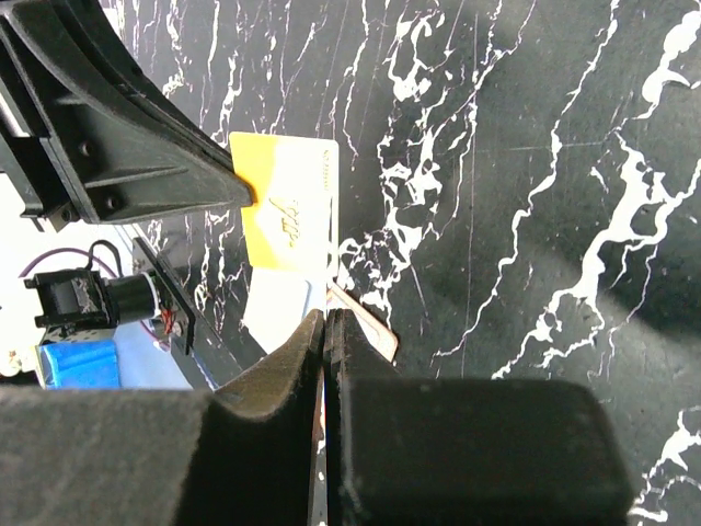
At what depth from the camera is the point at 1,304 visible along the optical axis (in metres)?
0.44

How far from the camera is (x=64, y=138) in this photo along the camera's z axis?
191 millimetres

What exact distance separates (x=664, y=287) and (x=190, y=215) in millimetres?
437

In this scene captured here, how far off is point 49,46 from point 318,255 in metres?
0.15

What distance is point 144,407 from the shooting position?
34 millimetres

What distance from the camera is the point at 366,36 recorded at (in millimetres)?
247

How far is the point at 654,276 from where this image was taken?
0.16 meters

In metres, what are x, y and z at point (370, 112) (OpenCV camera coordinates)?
(0.012, -0.092, 0.255)

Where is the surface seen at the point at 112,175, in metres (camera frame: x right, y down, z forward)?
(-0.116, -0.044, 0.208)

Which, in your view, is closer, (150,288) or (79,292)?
(79,292)

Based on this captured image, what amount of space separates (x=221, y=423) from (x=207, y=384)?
524 mm

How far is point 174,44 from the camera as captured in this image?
16.88 inches

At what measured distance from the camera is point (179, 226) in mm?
504

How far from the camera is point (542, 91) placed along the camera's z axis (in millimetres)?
182

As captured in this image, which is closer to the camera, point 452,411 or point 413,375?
point 452,411

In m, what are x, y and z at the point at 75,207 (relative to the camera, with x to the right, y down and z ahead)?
(-0.139, -0.030, 0.215)

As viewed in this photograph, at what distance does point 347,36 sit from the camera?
257 mm

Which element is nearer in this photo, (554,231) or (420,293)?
(554,231)

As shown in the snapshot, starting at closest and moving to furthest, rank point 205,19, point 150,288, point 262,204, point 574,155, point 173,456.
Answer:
point 173,456
point 574,155
point 262,204
point 205,19
point 150,288

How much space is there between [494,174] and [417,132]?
0.05 meters

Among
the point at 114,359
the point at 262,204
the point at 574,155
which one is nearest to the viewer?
the point at 574,155

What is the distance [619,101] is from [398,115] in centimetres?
11.1

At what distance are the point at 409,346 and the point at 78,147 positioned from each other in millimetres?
204
